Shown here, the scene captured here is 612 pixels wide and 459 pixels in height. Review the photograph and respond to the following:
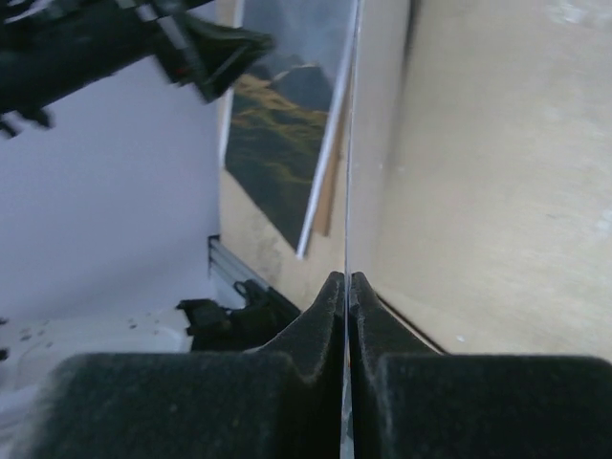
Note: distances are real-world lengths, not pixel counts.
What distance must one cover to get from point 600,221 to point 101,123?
2.360ft

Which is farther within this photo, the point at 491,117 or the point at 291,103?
the point at 291,103

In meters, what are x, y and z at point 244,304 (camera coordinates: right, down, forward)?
(-0.105, 0.131, 0.739)

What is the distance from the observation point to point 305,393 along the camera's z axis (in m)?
0.045

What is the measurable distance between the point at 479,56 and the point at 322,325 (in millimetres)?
292

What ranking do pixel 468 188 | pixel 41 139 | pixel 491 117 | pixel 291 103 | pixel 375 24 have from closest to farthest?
pixel 491 117 < pixel 468 188 < pixel 375 24 < pixel 291 103 < pixel 41 139

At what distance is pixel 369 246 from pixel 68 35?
315 millimetres

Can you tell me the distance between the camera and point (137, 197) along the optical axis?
780mm

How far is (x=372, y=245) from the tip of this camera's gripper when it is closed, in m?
0.299

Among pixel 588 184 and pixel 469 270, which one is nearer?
pixel 588 184

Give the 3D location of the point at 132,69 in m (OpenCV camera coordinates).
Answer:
(-0.281, -0.262, 0.714)

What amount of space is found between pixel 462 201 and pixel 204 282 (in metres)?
0.679

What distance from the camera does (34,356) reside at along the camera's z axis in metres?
0.456

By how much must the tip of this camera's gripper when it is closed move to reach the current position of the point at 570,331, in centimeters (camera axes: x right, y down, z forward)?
(16.9, 5.3, 12.0)

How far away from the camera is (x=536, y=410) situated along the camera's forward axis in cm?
2.9

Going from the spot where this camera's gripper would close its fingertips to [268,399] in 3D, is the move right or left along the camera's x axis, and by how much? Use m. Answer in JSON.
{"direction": "left", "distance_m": 0.018}

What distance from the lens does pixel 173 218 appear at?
0.826 m

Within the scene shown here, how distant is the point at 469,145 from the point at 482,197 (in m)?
0.043

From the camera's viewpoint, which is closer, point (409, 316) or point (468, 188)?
point (468, 188)

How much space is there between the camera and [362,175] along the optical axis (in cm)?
44.0

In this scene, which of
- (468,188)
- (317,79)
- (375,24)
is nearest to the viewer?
(468,188)

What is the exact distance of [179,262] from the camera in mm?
861

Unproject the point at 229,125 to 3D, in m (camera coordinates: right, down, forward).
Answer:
(-0.128, -0.176, 0.726)

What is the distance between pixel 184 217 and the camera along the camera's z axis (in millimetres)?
838

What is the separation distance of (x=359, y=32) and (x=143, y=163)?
0.493 m

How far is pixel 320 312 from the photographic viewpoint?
0.334ft

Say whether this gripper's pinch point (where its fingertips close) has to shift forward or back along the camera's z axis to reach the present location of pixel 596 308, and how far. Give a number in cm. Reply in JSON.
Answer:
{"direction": "forward", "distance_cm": 10.3}
